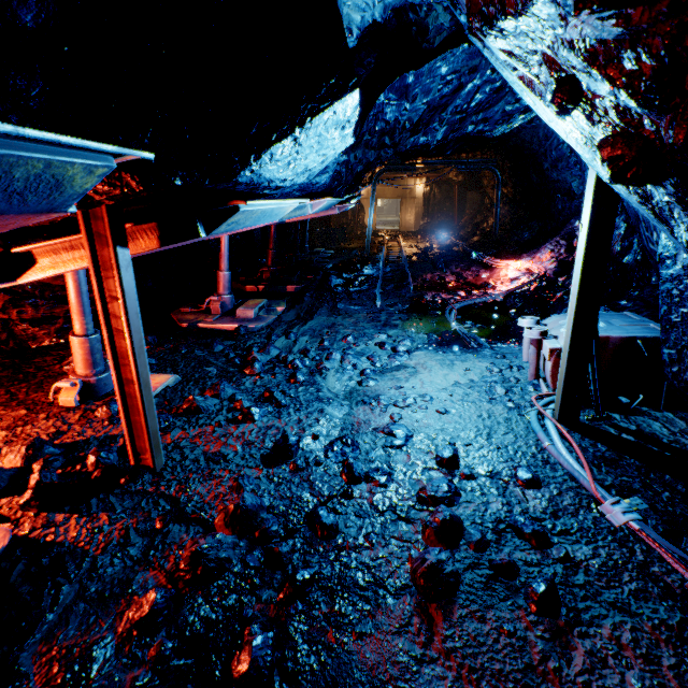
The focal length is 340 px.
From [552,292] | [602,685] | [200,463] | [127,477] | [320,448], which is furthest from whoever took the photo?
[552,292]

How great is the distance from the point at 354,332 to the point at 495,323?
2.94 meters

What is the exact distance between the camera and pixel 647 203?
138cm

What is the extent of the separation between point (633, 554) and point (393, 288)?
777cm

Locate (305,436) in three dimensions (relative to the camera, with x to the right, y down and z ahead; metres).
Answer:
(-0.37, 0.90, 3.34)

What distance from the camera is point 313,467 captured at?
2.98m

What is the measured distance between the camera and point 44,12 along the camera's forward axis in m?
1.28

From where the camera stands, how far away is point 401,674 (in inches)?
67.1

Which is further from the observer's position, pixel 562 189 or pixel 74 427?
pixel 562 189

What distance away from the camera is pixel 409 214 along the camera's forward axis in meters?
25.8

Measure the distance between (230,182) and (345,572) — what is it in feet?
8.44

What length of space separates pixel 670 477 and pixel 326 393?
3262 millimetres

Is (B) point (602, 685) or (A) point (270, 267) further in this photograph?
(A) point (270, 267)

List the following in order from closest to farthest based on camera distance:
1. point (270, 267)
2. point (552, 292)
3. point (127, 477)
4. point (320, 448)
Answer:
point (127, 477) → point (320, 448) → point (552, 292) → point (270, 267)

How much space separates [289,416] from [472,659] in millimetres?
2402

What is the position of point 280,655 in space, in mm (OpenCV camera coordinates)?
(-333, 1620, 1791)

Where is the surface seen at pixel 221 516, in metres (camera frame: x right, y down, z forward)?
(-0.85, 1.20, 2.38)

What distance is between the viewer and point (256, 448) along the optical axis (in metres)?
3.14

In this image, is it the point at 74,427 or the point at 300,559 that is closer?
the point at 300,559

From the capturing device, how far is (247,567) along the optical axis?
2.20 m

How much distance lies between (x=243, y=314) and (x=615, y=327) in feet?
18.7

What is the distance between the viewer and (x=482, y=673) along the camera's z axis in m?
1.70

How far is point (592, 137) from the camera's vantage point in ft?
4.28
